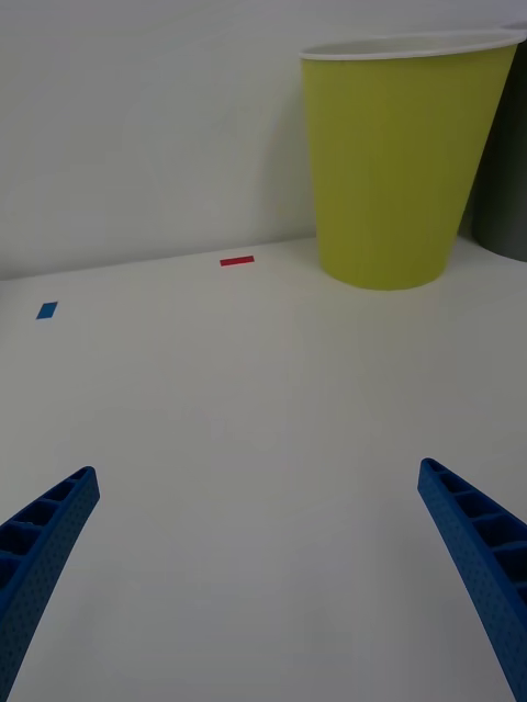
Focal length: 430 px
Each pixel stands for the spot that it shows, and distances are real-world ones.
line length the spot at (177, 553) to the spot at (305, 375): 187mm
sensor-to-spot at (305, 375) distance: 396mm
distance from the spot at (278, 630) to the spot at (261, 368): 222mm
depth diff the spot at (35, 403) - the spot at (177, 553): 123mm
